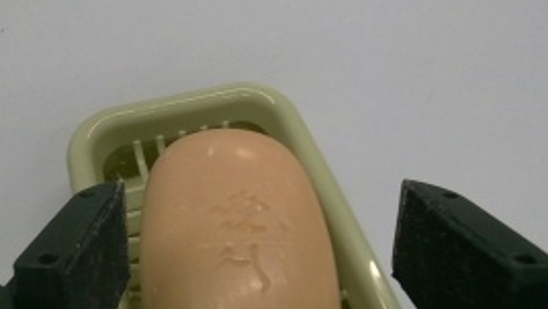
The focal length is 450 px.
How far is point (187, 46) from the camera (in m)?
0.221
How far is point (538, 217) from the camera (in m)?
0.185
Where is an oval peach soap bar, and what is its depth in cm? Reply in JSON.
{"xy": [238, 260], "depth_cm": 11.3}
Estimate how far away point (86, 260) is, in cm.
7.4
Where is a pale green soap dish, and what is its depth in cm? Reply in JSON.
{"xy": [119, 140], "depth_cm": 16.0}
